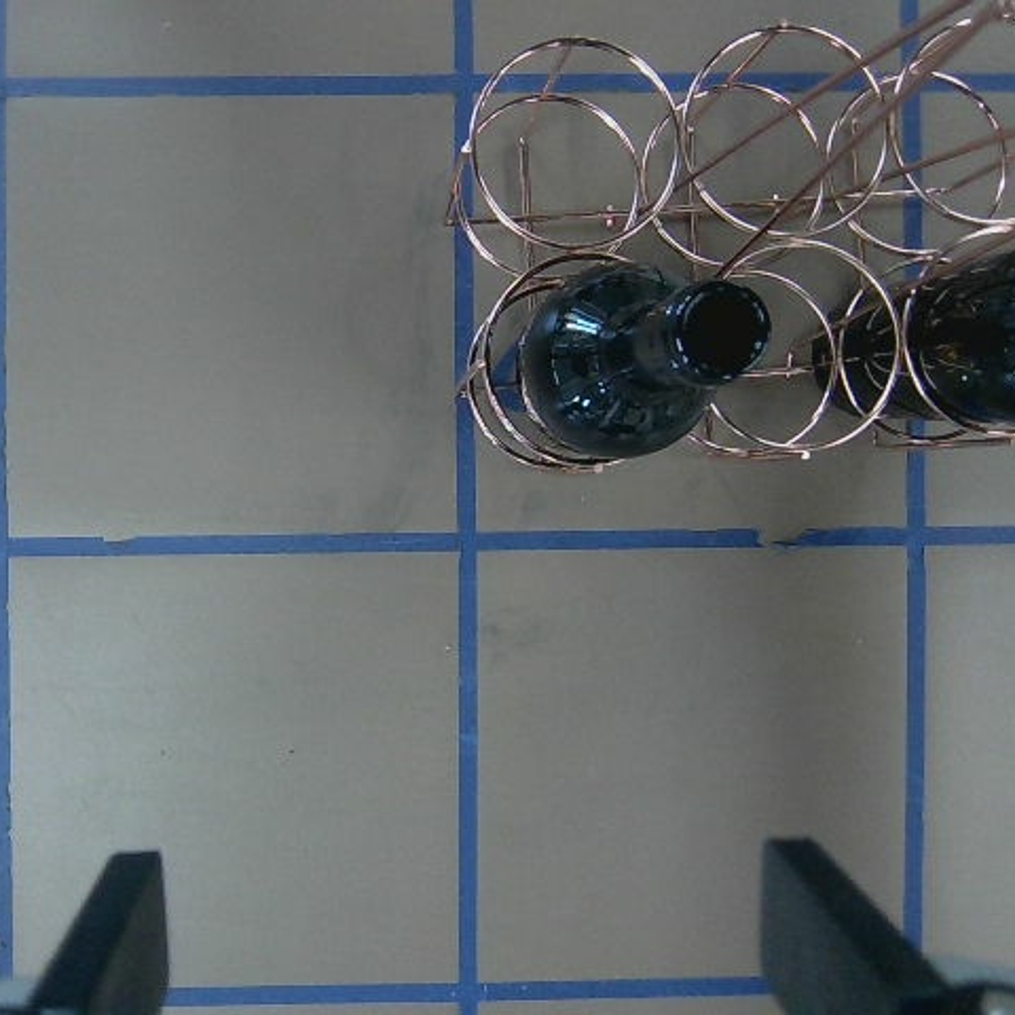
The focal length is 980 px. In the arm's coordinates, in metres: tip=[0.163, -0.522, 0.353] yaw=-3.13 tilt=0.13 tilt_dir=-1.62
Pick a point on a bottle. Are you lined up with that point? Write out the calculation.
Bottle: pixel (629, 349)
Going straight down, the gripper lands at: (405, 644)
Error right in the picture ≈ 0.068 m
Error up in the picture ≈ 0.113 m
Picture right, in the arm's axes = (cos(yaw), sin(yaw)) = (cos(-3.13), sin(-3.13)) = (-1.000, -0.012)
Picture up, in the arm's axes = (-sin(yaw), cos(yaw)) = (0.012, -1.000)
Move = error right * picture right + error up * picture up = 0.068 * (-1.000, -0.012) + 0.113 * (0.012, -1.000) = (-0.067, -0.114) m
New position = tip + move = (0.163, -0.522) + (-0.067, -0.114) = (0.096, -0.636) m
Distance to move = sqrt((-0.067)^2 + (-0.114)^2) = 0.132 m
Lined up (within 0.02 m)? 0.132 >= 0.02, so no
